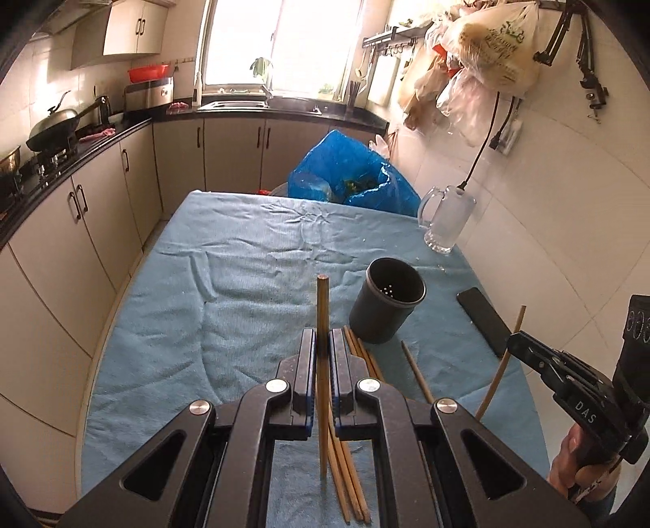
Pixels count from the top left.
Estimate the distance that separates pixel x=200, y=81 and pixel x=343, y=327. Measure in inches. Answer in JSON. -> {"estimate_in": 74.2}
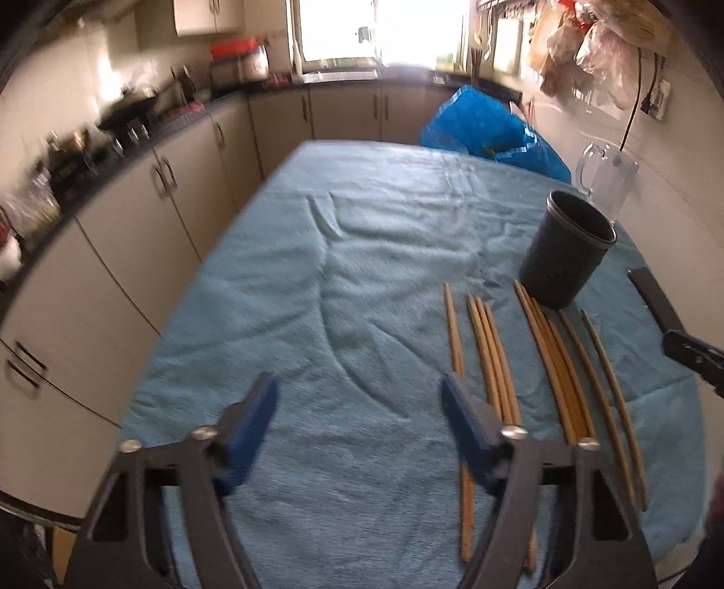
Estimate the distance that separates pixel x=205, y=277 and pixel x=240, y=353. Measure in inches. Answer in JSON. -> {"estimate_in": 4.4}
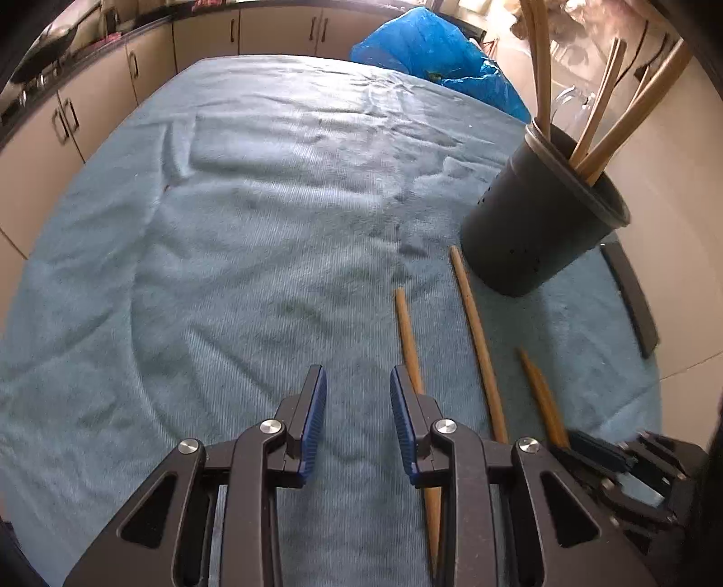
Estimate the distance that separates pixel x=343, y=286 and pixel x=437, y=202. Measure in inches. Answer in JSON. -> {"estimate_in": 4.2}
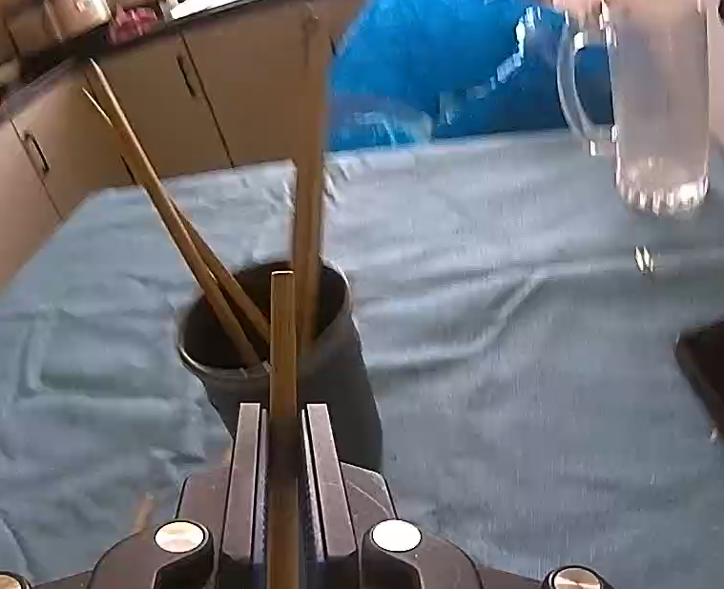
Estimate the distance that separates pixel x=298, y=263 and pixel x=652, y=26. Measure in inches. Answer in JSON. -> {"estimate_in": 11.4}
